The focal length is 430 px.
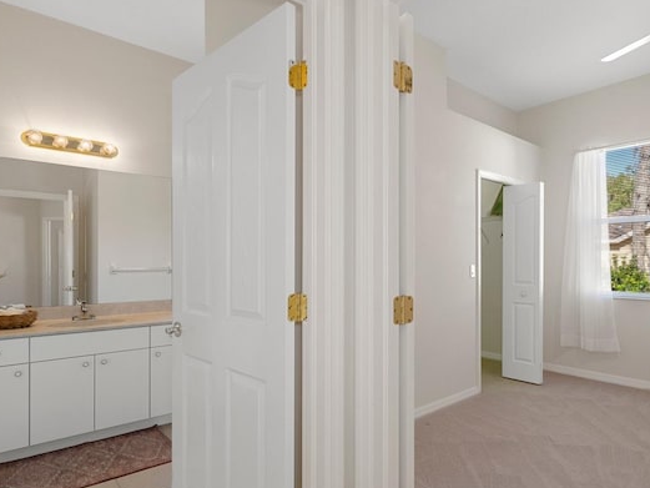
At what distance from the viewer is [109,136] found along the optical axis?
136 inches

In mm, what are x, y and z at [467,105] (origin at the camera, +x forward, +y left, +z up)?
(4480, -1501, 1455)

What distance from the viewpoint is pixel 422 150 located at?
3.46 meters

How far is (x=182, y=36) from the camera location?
3371 millimetres

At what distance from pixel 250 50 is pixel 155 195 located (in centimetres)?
238

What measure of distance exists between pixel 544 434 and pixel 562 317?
2002 millimetres

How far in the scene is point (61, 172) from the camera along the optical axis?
129 inches

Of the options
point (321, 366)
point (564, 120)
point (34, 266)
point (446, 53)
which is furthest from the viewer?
point (564, 120)

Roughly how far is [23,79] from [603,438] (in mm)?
4759

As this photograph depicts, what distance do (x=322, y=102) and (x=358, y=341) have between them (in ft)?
2.65

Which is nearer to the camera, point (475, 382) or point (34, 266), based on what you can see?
point (34, 266)

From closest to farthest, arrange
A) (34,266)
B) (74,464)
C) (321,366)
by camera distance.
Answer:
(321,366) → (74,464) → (34,266)

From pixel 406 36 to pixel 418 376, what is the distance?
261 cm

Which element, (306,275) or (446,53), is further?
(446,53)

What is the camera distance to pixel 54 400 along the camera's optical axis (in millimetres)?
2750

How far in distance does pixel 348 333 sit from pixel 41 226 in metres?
2.77

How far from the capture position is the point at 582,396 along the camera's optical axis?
3836 mm

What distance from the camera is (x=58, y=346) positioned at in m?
2.78

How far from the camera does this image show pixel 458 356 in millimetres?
3768

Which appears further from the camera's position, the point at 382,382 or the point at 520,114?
the point at 520,114

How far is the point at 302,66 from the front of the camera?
145cm

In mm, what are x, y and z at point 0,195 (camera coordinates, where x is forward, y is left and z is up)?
(3004, 2196, 328)

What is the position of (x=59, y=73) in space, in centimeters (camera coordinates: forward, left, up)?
(322, 193, 124)
